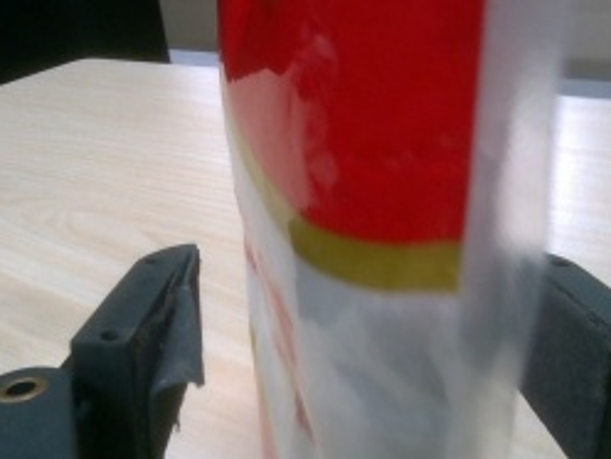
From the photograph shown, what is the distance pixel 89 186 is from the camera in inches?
15.97

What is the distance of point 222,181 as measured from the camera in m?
0.395

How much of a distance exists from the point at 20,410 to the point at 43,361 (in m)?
0.214

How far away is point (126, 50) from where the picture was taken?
1.360 meters

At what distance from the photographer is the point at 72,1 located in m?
1.199

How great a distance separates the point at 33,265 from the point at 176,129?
20.8cm

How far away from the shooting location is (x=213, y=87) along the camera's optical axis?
1.932 feet

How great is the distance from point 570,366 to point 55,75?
741 mm

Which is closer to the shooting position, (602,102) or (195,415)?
(195,415)

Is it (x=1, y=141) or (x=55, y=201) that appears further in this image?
(x=1, y=141)

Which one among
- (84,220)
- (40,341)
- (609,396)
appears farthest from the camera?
(84,220)

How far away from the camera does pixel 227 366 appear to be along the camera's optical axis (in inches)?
9.34

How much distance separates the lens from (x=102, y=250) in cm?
32.8

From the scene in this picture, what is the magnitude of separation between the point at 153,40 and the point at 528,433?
1458 mm

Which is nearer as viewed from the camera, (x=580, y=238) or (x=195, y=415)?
(x=195, y=415)

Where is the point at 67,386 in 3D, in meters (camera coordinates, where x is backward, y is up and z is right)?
(-0.065, -0.019, -0.029)

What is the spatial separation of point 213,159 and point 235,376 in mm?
236

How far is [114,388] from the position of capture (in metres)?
0.069

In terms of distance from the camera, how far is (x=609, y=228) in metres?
0.306

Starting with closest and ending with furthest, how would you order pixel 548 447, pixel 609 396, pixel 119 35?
1. pixel 609 396
2. pixel 548 447
3. pixel 119 35

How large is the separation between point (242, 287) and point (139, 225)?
10.5 cm

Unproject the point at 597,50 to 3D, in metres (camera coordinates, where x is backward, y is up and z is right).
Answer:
(-1.137, 0.376, 0.614)

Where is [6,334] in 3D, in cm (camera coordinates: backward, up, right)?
(-26.8, -5.3, -15.2)
